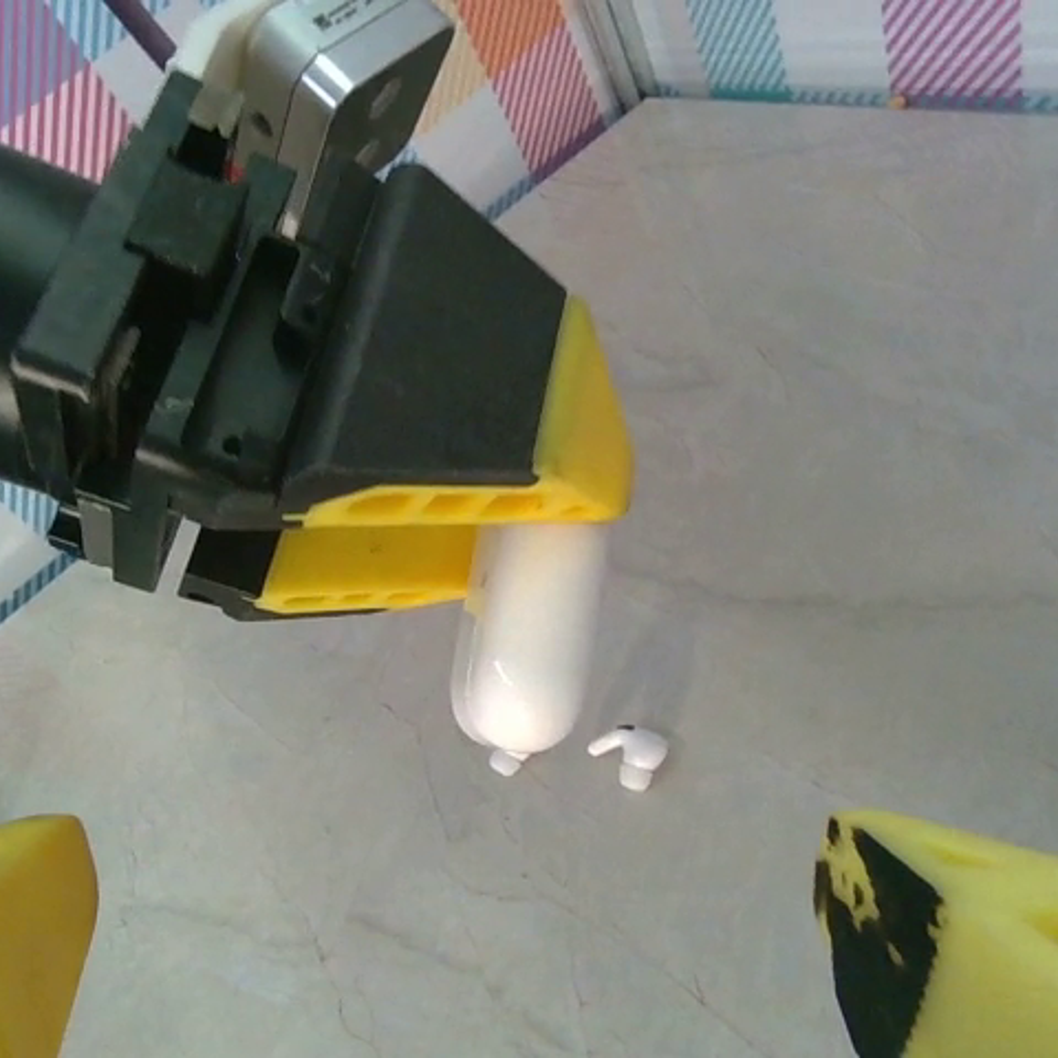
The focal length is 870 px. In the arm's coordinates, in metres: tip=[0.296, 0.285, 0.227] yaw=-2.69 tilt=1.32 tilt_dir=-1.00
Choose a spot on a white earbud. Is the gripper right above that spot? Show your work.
White earbud: at (642, 748)
Spot straight below the gripper: below the picture
Gap right in the picture ~ -0.016 m
Gap up in the picture ~ 0.138 m
Picture right, in the arm's axes = (cos(yaw), sin(yaw)) = (cos(-2.69), sin(-2.69)) = (-0.900, -0.436)
Picture up, in the arm's axes = (-sin(yaw), cos(yaw)) = (0.436, -0.900)
Move = gap right * picture right + gap up * picture up = -0.016 * (-0.900, -0.436) + 0.138 * (0.436, -0.900) = (0.075, -0.117) m
Goal = tip + move = (0.296, 0.285) + (0.075, -0.117) = (0.371, 0.168) m
Distance to move = sqrt(0.075**2 + (-0.117)**2) = 0.139 m
Lined up (within 0.02 m)? 0.139 >= 0.02, so no
